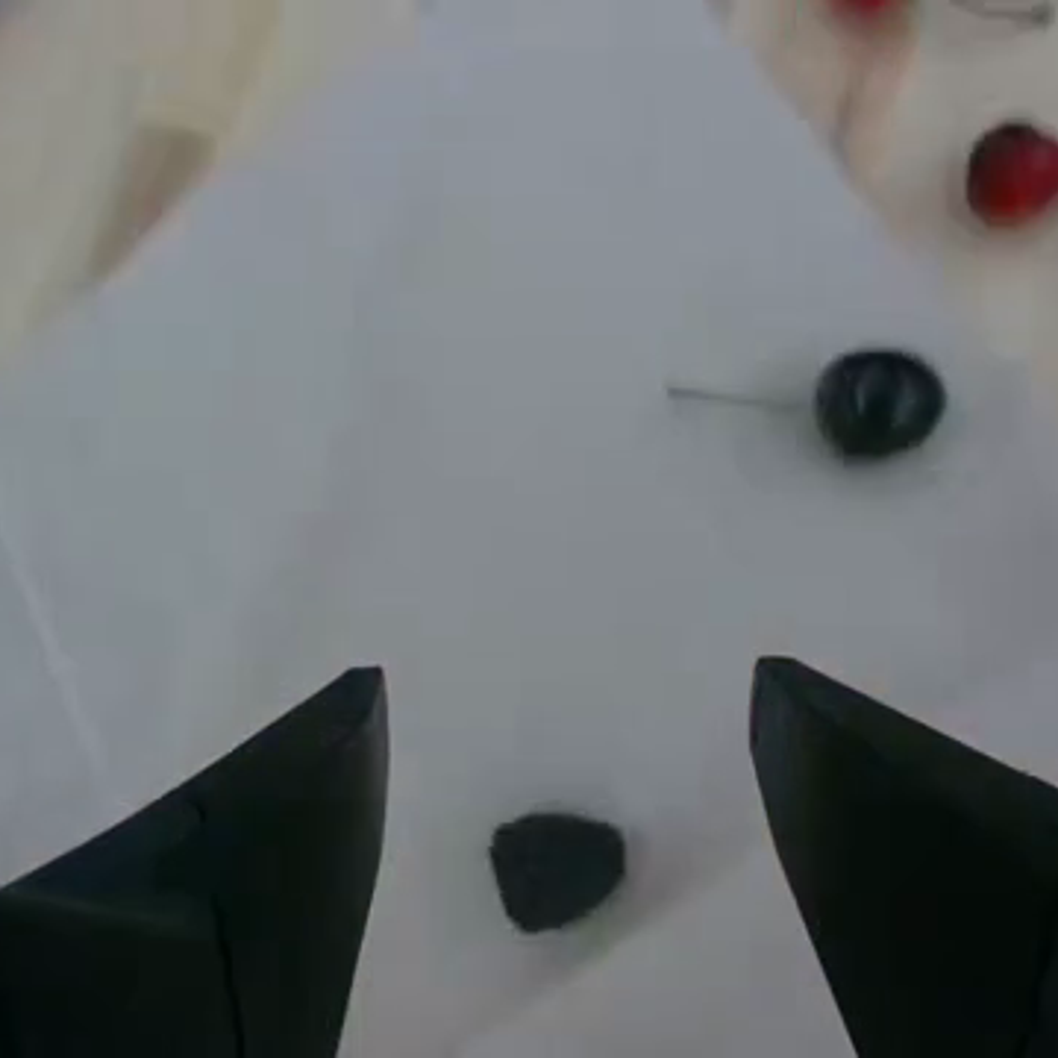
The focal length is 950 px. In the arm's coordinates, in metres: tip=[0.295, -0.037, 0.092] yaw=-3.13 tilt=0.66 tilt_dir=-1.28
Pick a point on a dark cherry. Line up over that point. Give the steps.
Dark cherry: at (877, 401)
Going straight down, the gripper lands at: (627, 754)
Error right in the image ~ 0.055 m
Error up in the image ~ 0.068 m
Image right, in the arm's axes = (cos(yaw), sin(yaw)) = (cos(-3.13), sin(-3.13)) = (-1.000, -0.012)
Image up, in the arm's axes = (-sin(yaw), cos(yaw)) = (0.012, -1.000)
Move = error right * image right + error up * image up = 0.055 * (-1.000, -0.012) + 0.068 * (0.012, -1.000) = (-0.054, -0.069) m
Goal = tip + move = (0.295, -0.037) + (-0.054, -0.069) = (0.241, -0.106) m
Distance to move = sqrt((-0.054)**2 + (-0.069)**2) = 0.088 m
Lined up already (within 0.02 m)? 0.088 >= 0.02, so no
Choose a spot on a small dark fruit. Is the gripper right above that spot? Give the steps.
Small dark fruit: at (556, 868)
Going straight down, the gripper lands at: (627, 754)
Error right in the image ~ -0.014 m
Error up in the image ~ -0.023 m
Image right, in the arm's axes = (cos(yaw), sin(yaw)) = (cos(-3.13), sin(-3.13)) = (-1.000, -0.012)
Image up, in the arm's axes = (-sin(yaw), cos(yaw)) = (0.012, -1.000)
Move = error right * image right + error up * image up = -0.014 * (-1.000, -0.012) + (-0.023) * (0.012, -1.000) = (0.014, 0.023) m
Goal = tip + move = (0.295, -0.037) + (0.014, 0.023) = (0.309, -0.014) m
Distance to move = sqrt(0.014**2 + 0.023**2) = 0.027 m
Lined up (within 0.02 m)? 0.027 >= 0.02, so no
